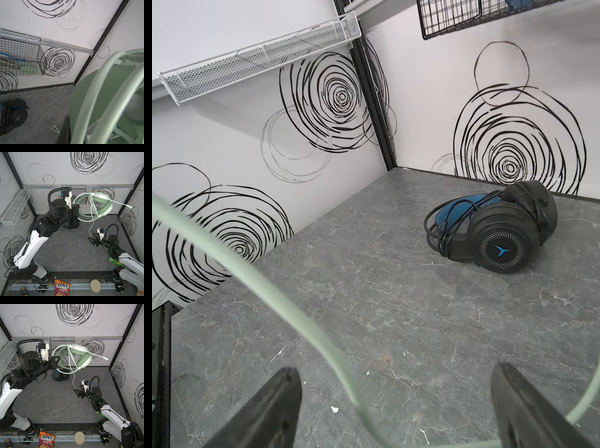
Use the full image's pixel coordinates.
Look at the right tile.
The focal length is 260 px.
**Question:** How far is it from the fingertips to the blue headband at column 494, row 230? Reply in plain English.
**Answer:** The gap between the jaw tips and the blue headband at column 494, row 230 is about 30.1 cm.

